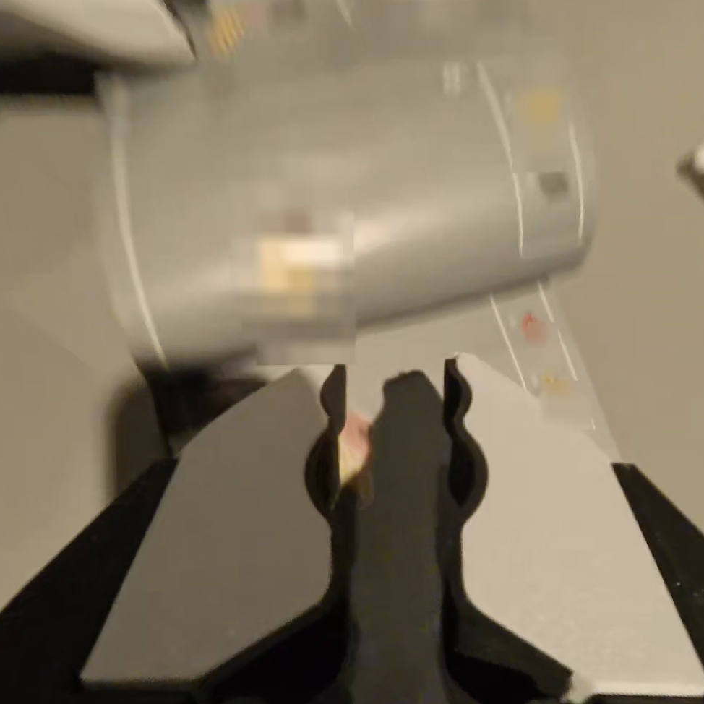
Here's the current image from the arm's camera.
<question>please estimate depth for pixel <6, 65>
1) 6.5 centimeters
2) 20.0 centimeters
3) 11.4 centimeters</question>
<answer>2</answer>
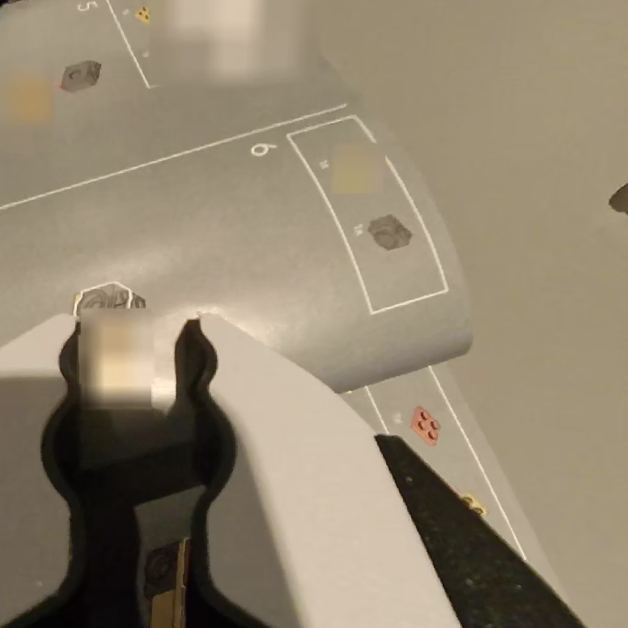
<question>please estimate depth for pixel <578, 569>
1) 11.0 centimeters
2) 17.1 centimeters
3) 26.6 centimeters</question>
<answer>2</answer>
